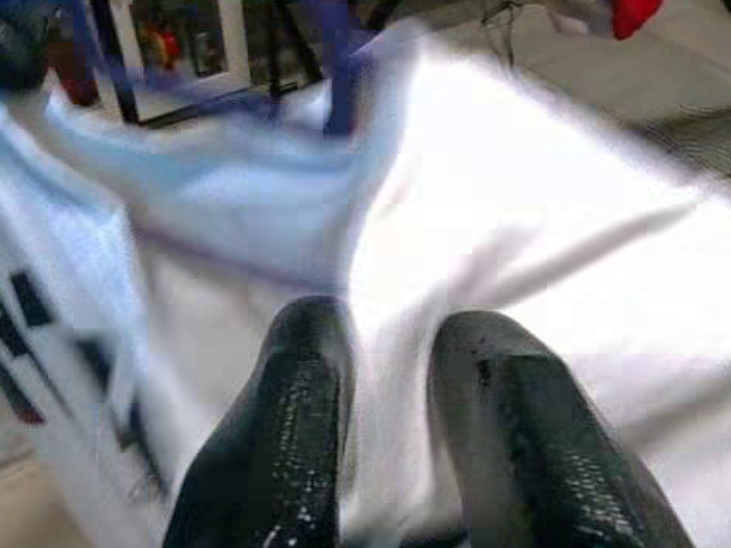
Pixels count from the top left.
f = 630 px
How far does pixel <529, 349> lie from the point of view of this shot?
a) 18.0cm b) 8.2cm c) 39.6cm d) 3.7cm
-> b
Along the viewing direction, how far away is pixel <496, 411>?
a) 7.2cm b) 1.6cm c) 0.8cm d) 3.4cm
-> a
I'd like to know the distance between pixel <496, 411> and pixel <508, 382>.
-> 0.4cm
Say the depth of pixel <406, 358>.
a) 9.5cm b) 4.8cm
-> a
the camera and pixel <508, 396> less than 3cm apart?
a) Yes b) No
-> b
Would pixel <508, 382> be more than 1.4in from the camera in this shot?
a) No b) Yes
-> b
